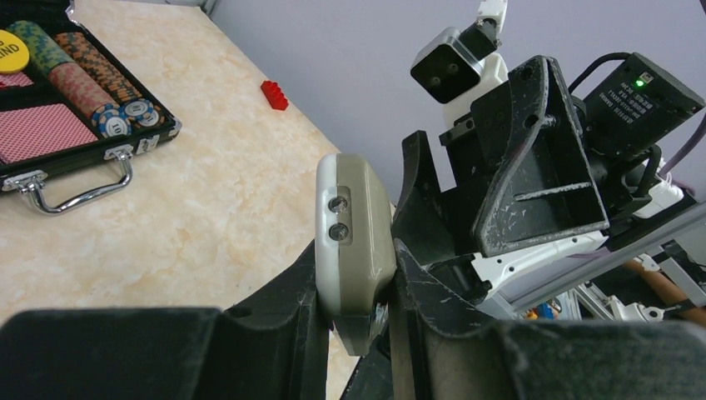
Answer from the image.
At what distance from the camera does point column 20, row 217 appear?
The distance between the lens and point column 20, row 217 is 34.2 centimetres.
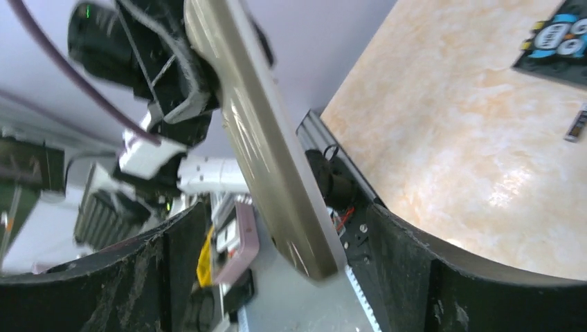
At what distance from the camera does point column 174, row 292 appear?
The distance between the lens and point column 174, row 292 is 10.8 centimetres.
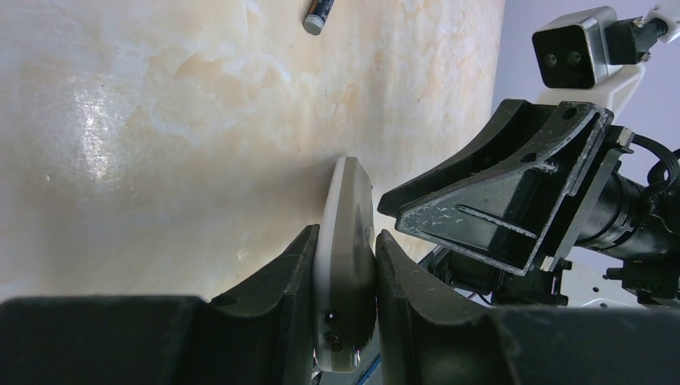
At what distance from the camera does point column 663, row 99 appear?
The distance between the lens and point column 663, row 99 is 60.6 centimetres.
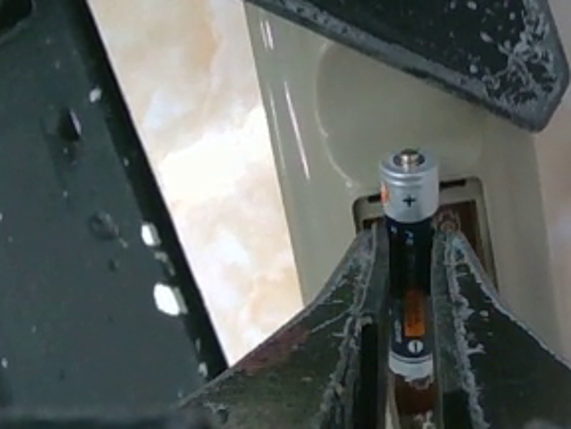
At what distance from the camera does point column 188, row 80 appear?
The distance between the lens and point column 188, row 80 is 24.1 centimetres.
